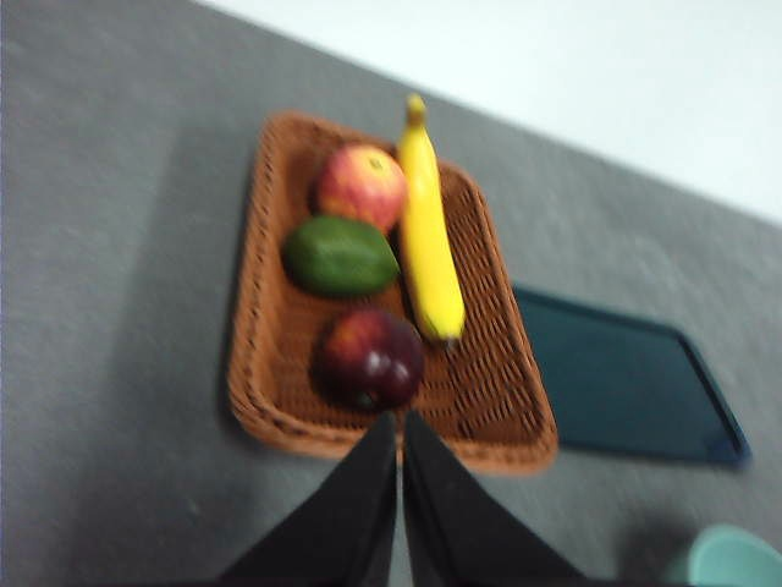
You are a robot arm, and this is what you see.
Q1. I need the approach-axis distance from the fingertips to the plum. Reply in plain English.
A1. To be level with the plum, the gripper must still advance 17.8 centimeters.

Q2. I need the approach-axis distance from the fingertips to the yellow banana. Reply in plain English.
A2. To be level with the yellow banana, the gripper must still advance 31.5 centimeters.

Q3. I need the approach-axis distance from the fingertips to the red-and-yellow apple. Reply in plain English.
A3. To be level with the red-and-yellow apple, the gripper must still advance 29.8 centimeters.

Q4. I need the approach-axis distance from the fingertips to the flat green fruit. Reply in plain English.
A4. To be level with the flat green fruit, the gripper must still advance 24.7 centimeters.

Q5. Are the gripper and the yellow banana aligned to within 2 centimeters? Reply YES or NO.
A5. NO

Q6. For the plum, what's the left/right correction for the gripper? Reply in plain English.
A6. The arm's lateral step to align the jaws with the plum is 1.8 centimeters to the left.

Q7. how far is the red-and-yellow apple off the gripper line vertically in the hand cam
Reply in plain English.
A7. The tool-frame vertical offset from the gripper line to the red-and-yellow apple comes out to 0.4 centimeters up.

